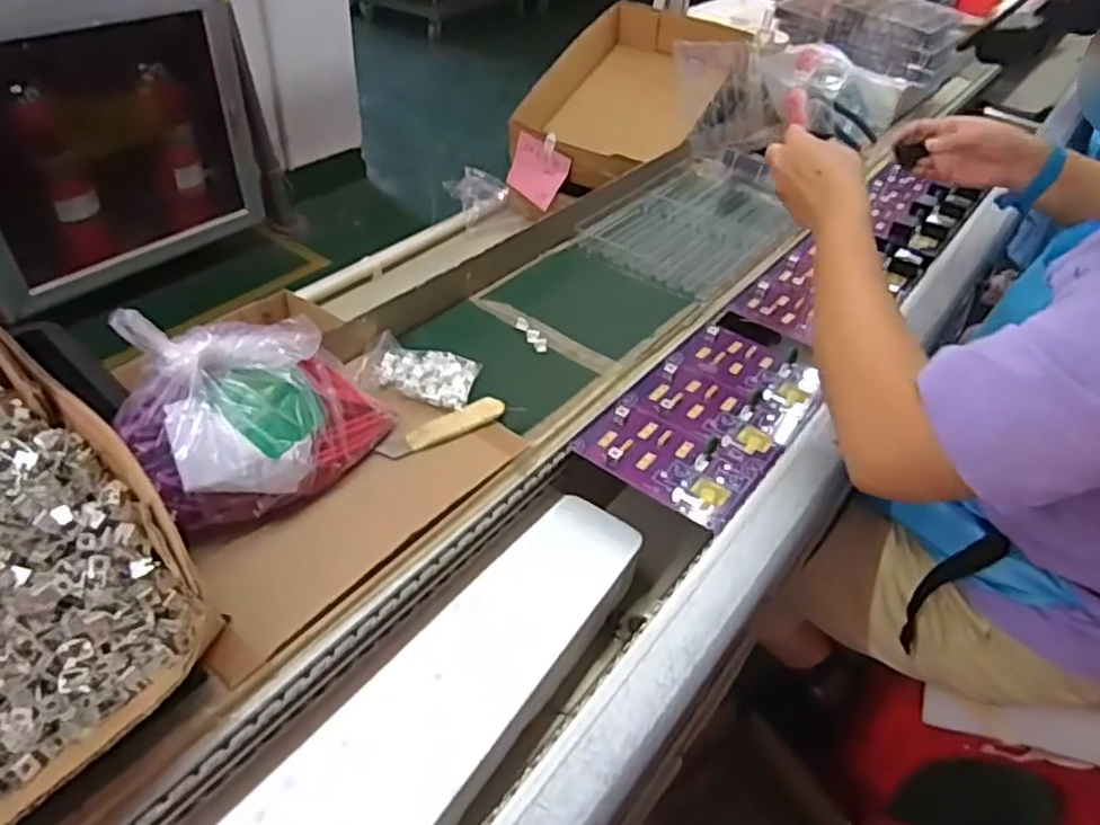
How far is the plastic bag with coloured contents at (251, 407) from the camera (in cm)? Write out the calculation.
Endpoints: (112, 423), (394, 423)
Physical span ≈ 20.2 cm
Apparent span = 394 - 112 = 282 px
Focal length ≈ 730 px
Distance = focal length × physical span / apparent span = 730 × 20.2 / 282 = 52.3 cm
